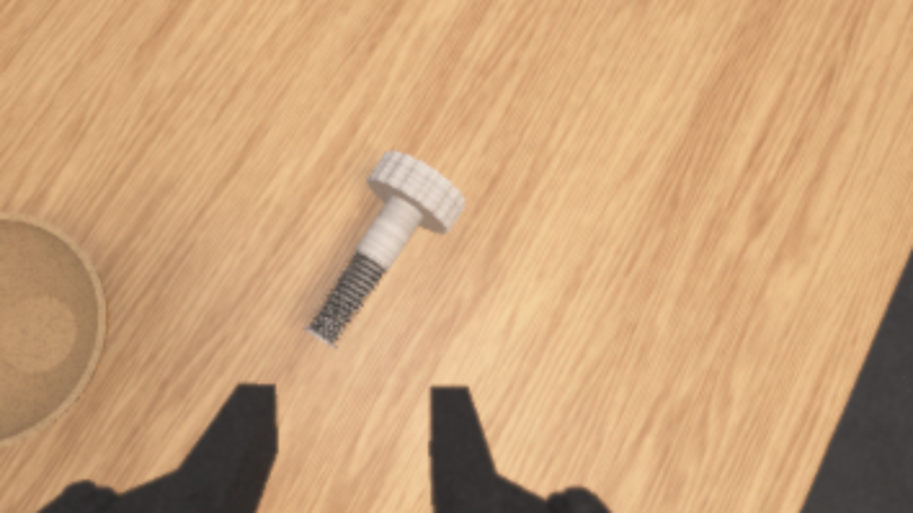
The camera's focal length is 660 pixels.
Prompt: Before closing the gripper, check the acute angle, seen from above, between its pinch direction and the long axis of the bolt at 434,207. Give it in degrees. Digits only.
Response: 58

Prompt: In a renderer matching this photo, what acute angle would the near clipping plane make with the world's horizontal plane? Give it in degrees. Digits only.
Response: 12

